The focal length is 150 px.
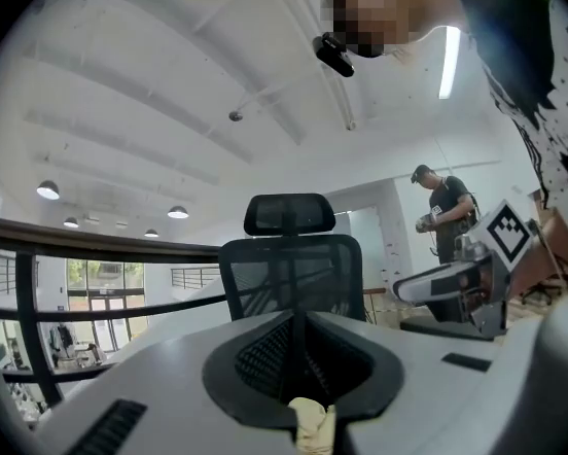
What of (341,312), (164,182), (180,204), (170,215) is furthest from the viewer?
(180,204)

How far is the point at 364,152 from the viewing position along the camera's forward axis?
2.484m

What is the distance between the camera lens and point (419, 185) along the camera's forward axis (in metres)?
1.954

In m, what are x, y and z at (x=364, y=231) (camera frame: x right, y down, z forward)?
(2.268, 0.093, 4.009)

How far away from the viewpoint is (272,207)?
62.8 centimetres

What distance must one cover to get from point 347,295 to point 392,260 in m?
3.312

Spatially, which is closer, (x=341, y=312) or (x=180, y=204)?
(x=341, y=312)

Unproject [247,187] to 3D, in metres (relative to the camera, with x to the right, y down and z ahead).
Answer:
(-0.956, -1.032, 3.958)

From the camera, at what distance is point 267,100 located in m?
2.267

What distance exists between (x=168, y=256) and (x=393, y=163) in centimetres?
310.4

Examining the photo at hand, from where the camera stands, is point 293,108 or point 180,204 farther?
point 180,204

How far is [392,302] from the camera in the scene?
2249mm

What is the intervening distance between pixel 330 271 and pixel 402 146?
9.640 feet

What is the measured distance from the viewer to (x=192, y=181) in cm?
416.8

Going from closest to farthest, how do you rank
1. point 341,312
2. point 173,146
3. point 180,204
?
point 341,312 < point 173,146 < point 180,204

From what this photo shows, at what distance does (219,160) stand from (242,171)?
0.689 m

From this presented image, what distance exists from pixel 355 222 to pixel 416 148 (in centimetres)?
255.6

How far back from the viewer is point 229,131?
2934 millimetres

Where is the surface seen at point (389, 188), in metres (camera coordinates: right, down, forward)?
(1.970, -0.747, 2.496)

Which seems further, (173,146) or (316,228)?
(173,146)

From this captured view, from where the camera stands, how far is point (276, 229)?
24.27 inches

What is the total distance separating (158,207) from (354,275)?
6.282m

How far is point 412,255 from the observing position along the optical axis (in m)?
1.899
